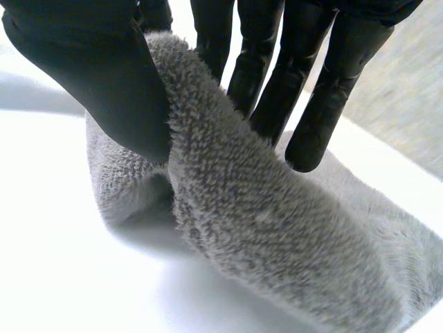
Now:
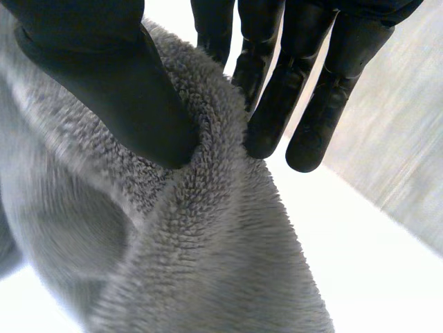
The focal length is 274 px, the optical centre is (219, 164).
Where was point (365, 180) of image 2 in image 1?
[433, 149]
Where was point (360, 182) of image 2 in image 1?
[426, 152]
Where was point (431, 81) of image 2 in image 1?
out of view
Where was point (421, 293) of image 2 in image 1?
out of view
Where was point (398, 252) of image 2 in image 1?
out of view
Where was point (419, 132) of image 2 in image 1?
out of view
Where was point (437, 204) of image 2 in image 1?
out of view
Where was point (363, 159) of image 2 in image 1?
[432, 125]
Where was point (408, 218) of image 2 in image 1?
out of view
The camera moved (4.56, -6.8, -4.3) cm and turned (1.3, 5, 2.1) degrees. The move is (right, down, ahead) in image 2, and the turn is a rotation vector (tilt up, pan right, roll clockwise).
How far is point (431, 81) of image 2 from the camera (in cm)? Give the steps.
Match in image 1: out of view, so can't triangulate
Estimated depth ≈ 51.7 cm
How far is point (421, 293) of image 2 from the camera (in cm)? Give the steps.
Match in image 1: out of view, so can't triangulate
Estimated depth ≈ 42.6 cm
